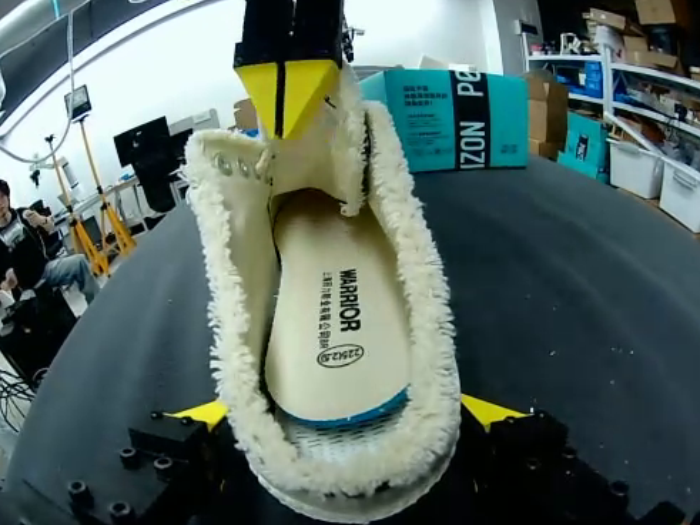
Identify the one closer to the camera: the spot at pixel 151,410 or the spot at pixel 445,488. Format: JSON -> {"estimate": "spot at pixel 445,488"}
In this image, which is closer: the spot at pixel 141,156 or the spot at pixel 228,84? Format: JSON -> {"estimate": "spot at pixel 141,156"}
What's the spatial distance between the spot at pixel 445,488 and the spot at pixel 183,60? I need it in centimeters. Format: JSON -> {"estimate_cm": 399.3}
Identify whichever of the spot at pixel 238,47 and the spot at pixel 399,94 lies farther from the camera. Format: JSON -> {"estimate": "spot at pixel 399,94"}
From the camera, how far is the spot at pixel 183,60? I need it in centimeters. Format: JSON -> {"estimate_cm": 251.6}
